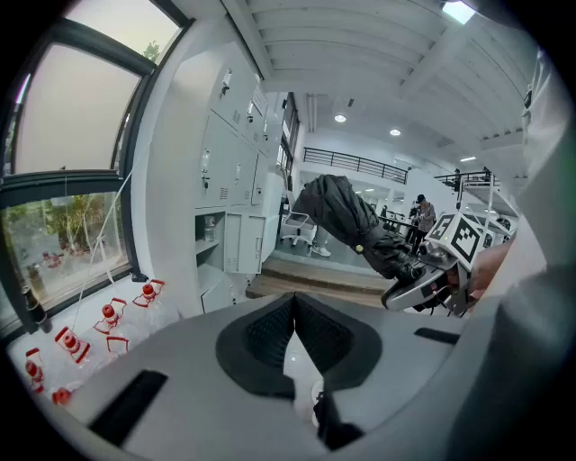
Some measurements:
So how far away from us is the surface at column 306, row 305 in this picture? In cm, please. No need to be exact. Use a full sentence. The surface at column 306, row 305 sits 8 cm from the camera.
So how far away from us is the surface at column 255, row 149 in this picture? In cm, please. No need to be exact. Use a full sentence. The surface at column 255, row 149 sits 97 cm from the camera.
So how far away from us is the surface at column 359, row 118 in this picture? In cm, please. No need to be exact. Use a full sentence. The surface at column 359, row 118 sits 444 cm from the camera.
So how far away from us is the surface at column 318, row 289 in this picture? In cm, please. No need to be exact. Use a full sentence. The surface at column 318, row 289 sits 153 cm from the camera.
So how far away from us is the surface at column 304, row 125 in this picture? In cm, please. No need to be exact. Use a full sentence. The surface at column 304, row 125 sits 553 cm from the camera.
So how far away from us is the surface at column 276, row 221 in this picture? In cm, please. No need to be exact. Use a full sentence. The surface at column 276, row 221 sits 185 cm from the camera.
